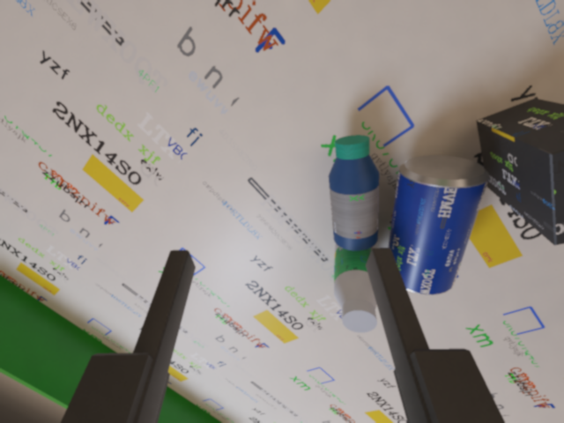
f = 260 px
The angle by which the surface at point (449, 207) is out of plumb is 89 deg.
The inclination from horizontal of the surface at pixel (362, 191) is 17 deg.
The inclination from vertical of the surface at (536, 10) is 90 deg.
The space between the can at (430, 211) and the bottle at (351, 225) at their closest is 1 centimetre.
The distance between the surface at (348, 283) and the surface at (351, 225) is 6 centimetres.
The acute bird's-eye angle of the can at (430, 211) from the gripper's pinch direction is 85 deg.
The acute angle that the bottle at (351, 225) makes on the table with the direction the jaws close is 81 deg.
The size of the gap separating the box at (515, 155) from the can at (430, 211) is 1 centimetre.
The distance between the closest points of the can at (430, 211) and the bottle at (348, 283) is 1 centimetre.
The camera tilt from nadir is 32 deg.
